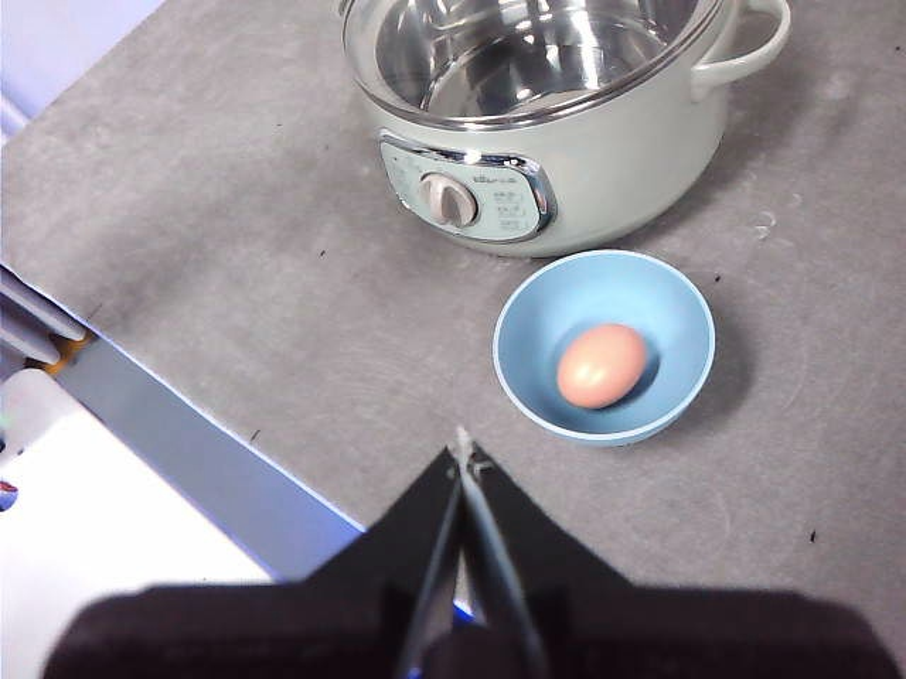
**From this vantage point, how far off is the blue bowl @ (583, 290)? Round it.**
0.40 m.

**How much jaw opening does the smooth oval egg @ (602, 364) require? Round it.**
0.06 m.

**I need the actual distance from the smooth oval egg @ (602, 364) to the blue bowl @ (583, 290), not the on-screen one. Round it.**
0.05 m.

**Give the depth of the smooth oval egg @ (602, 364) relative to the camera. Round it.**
0.36 m.

